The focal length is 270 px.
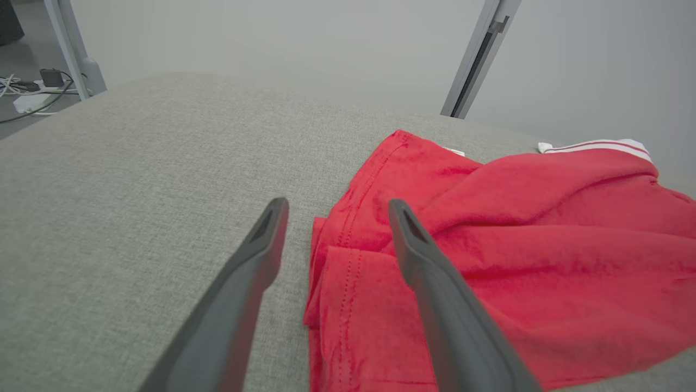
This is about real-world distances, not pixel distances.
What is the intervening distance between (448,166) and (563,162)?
102mm

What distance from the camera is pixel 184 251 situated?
0.16 meters

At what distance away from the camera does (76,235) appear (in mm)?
158

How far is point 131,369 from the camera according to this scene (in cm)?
11.5

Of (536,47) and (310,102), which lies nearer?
(310,102)

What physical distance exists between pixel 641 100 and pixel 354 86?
2.398 feet

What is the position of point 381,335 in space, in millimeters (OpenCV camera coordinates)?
(16, 72, 128)

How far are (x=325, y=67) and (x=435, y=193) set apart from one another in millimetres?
550

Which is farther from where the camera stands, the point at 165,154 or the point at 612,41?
the point at 612,41

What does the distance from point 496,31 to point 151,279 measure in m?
0.76

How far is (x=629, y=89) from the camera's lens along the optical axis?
2.055 feet

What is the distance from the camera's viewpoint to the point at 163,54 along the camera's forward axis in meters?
0.68

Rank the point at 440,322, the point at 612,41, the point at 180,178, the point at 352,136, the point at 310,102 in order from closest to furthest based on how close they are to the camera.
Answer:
the point at 440,322 → the point at 180,178 → the point at 352,136 → the point at 310,102 → the point at 612,41

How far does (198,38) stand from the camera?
25.41 inches

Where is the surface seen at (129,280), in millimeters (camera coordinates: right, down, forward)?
(-121, 52, 143)

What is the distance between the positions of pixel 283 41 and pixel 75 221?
60.0 cm

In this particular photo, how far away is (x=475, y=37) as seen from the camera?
23.77 inches

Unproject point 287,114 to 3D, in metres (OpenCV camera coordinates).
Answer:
(-0.072, -0.086, 0.318)

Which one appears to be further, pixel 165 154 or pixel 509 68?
pixel 509 68

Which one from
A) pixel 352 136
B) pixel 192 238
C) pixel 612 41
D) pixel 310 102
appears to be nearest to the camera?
pixel 192 238

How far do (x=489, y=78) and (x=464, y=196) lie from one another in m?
0.62

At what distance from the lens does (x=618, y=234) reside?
0.18 meters

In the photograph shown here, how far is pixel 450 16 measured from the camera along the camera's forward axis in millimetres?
581
